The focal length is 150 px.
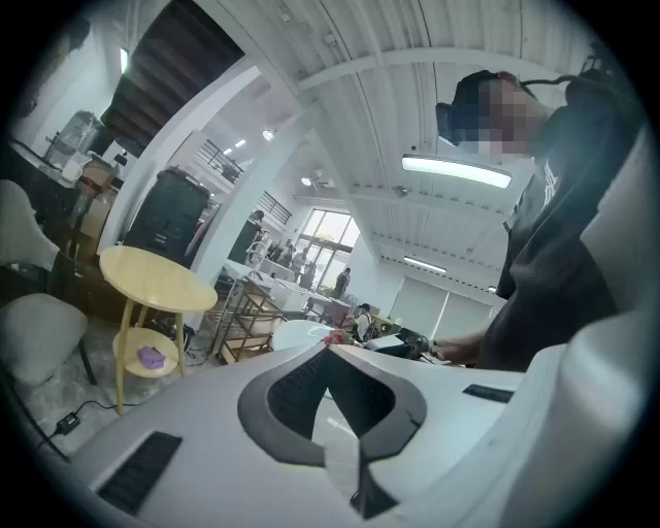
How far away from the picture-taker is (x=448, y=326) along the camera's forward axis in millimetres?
4427

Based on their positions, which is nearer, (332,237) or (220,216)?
(220,216)

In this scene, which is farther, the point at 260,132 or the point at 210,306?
the point at 260,132

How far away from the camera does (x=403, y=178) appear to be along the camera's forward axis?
2055mm

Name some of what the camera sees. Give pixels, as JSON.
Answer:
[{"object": "plate", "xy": [319, 330]}, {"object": "round yellow table", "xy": [155, 277]}]

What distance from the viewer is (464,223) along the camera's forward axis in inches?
86.10

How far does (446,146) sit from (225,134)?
22.607ft

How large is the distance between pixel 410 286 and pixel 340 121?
528.1 centimetres

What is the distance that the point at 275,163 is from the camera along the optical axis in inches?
51.76

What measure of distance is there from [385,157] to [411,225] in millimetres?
1725

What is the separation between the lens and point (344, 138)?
5.844 feet

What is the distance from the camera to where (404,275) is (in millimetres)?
5204

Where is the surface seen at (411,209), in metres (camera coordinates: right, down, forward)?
(1.497, -1.024, 2.621)

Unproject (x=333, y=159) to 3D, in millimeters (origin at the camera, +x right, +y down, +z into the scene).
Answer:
(31, -1553, 2030)

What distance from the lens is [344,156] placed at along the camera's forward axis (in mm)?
2110

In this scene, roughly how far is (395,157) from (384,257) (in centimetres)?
412.6

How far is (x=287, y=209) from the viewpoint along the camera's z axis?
5912 mm

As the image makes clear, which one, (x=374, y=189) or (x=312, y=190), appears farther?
(x=312, y=190)
